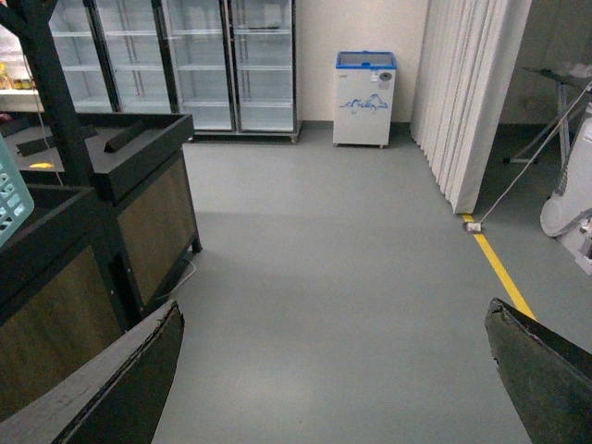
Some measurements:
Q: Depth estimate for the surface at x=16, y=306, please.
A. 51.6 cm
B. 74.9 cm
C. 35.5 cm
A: B. 74.9 cm
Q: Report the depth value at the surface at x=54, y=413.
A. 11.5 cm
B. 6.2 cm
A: B. 6.2 cm
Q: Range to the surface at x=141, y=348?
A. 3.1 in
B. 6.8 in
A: A. 3.1 in
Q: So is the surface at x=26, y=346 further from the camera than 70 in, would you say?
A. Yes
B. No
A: B. No
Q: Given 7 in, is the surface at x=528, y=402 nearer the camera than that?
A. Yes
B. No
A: A. Yes
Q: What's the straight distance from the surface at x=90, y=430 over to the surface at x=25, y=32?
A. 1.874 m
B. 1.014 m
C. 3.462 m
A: B. 1.014 m
